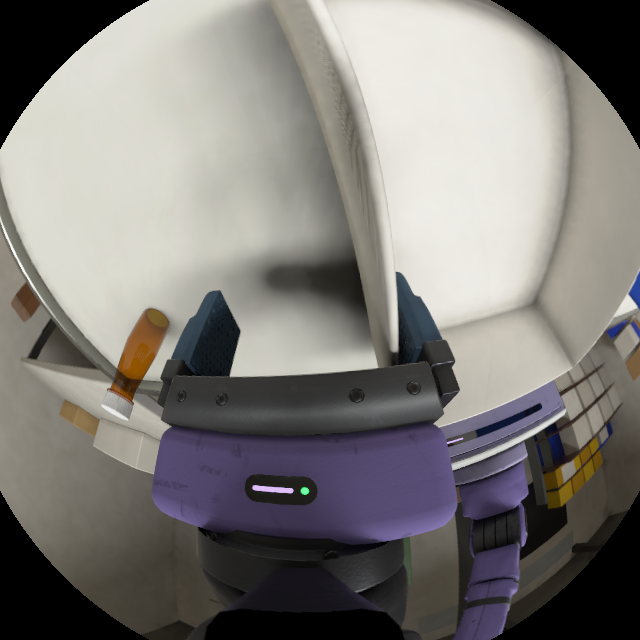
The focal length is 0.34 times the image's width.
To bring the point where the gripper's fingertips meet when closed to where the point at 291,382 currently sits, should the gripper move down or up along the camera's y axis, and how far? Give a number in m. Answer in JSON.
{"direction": "down", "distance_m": 0.029}

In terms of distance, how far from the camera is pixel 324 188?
0.136 m

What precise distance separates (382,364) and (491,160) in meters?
0.185

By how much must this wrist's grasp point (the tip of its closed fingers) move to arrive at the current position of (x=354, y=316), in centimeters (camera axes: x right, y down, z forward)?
(4.6, 0.6, 9.9)

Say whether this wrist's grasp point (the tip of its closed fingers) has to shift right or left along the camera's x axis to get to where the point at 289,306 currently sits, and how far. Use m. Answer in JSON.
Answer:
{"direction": "left", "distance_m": 0.021}

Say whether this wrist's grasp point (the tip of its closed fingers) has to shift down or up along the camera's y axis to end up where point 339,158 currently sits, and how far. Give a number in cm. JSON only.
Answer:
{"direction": "up", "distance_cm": 5.2}

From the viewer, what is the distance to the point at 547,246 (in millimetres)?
147

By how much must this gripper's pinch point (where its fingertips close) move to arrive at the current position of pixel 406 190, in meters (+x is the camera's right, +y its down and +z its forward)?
(0.073, -0.085, 0.001)

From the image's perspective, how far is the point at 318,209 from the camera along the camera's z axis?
14.8 cm

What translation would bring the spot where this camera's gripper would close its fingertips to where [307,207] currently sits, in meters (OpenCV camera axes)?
(0.001, -0.073, 0.015)

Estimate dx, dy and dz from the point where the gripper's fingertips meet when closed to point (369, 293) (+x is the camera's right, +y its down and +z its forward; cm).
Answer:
(3.7, -0.5, -1.1)

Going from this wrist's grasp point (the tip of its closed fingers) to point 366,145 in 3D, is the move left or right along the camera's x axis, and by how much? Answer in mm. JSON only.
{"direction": "right", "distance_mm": 18}

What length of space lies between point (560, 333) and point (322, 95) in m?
0.341

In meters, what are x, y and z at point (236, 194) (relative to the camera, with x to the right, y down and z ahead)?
(-0.061, -0.092, 0.134)

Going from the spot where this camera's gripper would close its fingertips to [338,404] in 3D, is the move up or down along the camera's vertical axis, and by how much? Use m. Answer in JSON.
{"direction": "down", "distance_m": 0.034}

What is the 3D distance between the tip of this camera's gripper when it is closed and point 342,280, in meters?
0.077

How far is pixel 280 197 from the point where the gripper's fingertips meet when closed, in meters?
0.082

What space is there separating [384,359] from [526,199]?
8.30 inches

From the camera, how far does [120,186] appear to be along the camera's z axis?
106mm

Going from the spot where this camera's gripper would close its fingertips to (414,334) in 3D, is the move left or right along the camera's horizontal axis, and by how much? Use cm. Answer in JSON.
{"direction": "right", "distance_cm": 4.8}
